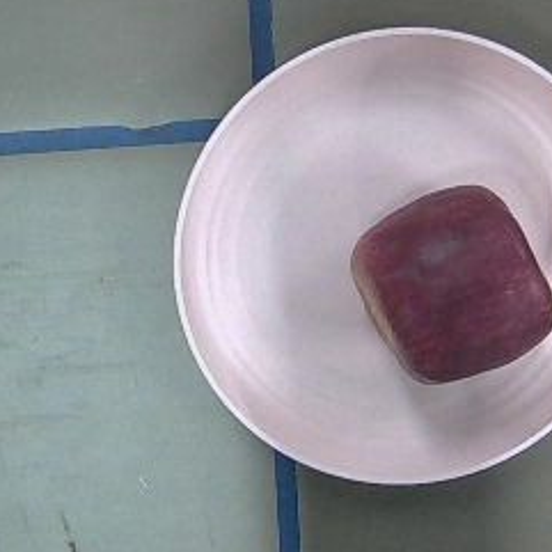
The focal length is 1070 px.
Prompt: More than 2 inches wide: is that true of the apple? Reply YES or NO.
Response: YES.

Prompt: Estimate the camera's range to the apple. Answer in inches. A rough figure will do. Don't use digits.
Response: Sixteen inches.

